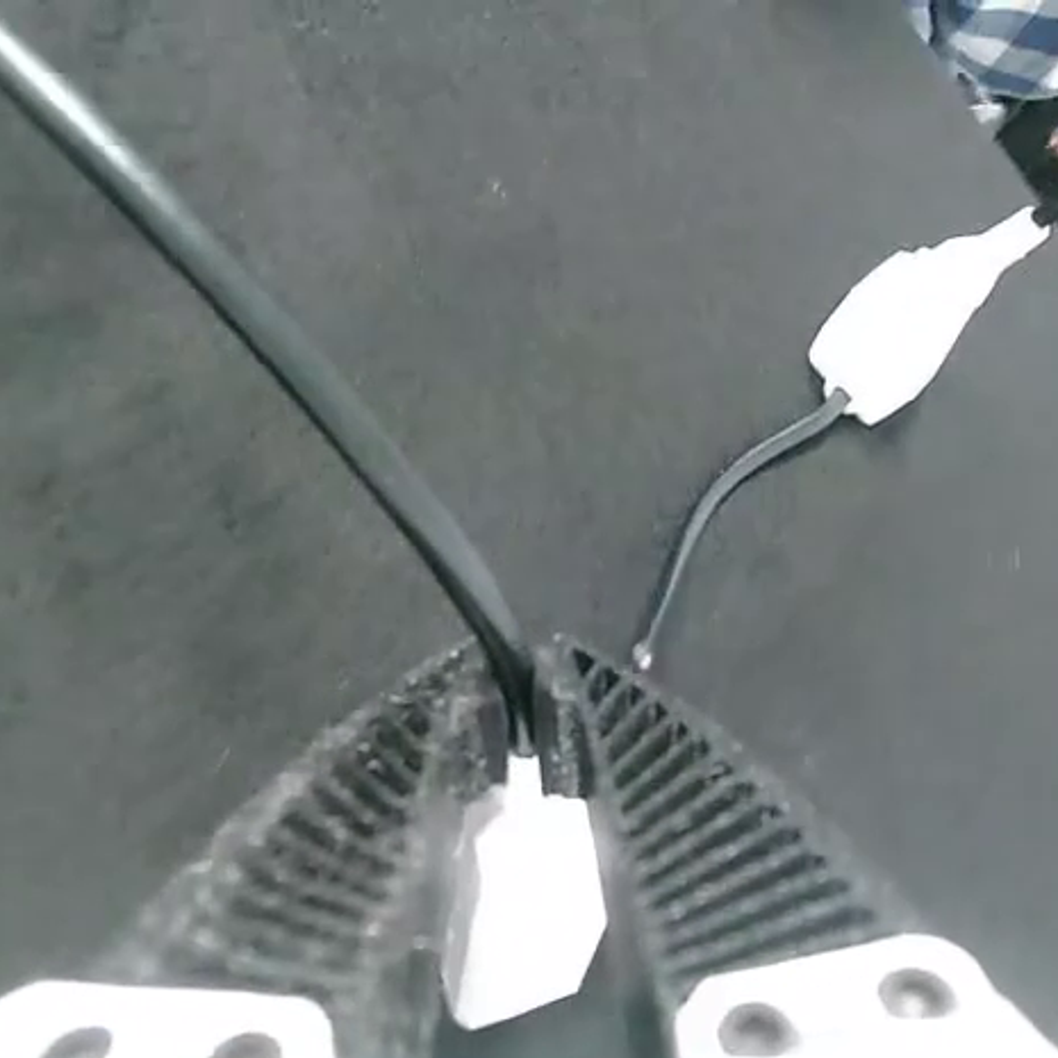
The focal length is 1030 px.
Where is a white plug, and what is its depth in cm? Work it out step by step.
Position in the image: (883, 342)
Edge pixels: (883, 265), (960, 328)
Size in pixels = sqrt((960 - 883)^2 + (328 - 265)^2) = 99 px
Real size: about 2.8 cm
Depth = focal length * real size / size in pixels = 1030 * 2.8 / 99 = 29.1 cm
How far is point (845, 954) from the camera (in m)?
0.08
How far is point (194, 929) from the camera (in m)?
0.09
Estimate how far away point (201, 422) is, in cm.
18.0
